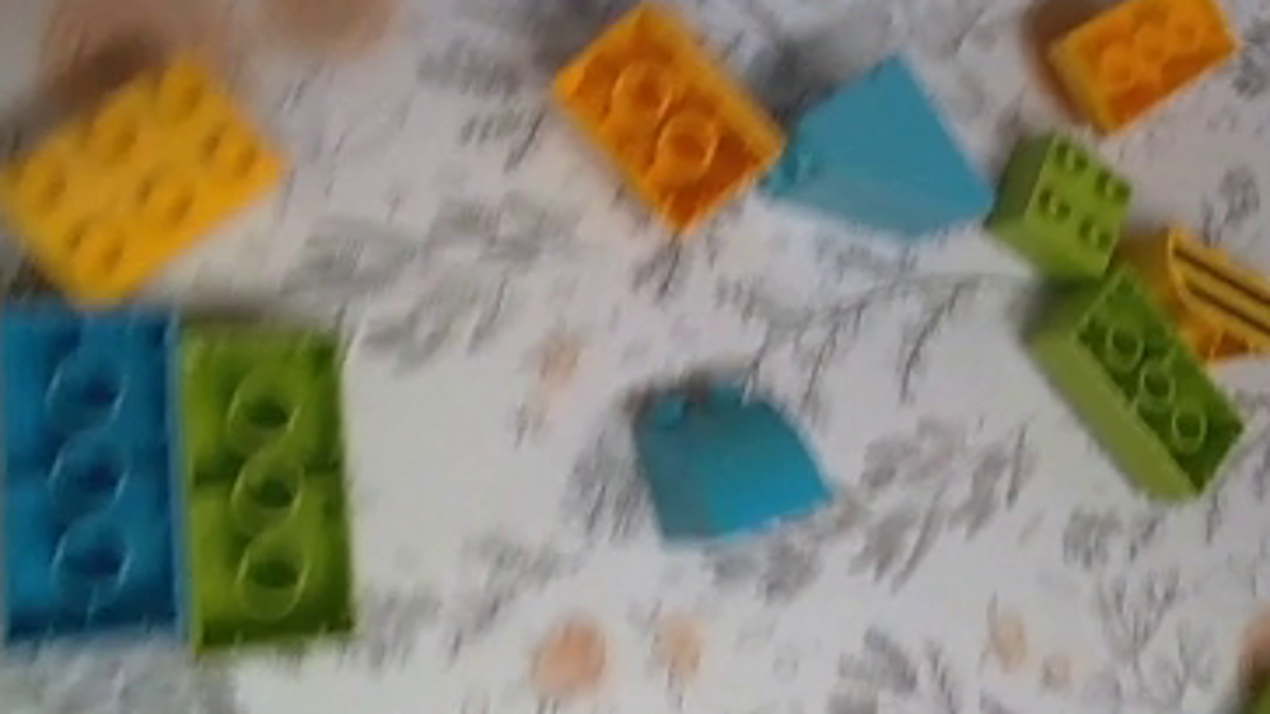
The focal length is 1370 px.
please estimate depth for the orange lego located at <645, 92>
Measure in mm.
Estimated at 325 mm.
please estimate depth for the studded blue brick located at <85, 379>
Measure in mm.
Estimated at 259 mm.
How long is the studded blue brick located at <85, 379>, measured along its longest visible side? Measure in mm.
60 mm, roughly.
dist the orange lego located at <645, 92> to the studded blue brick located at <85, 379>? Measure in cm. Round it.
About 14 cm.
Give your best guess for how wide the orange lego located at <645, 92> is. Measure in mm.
Just about 49 mm.
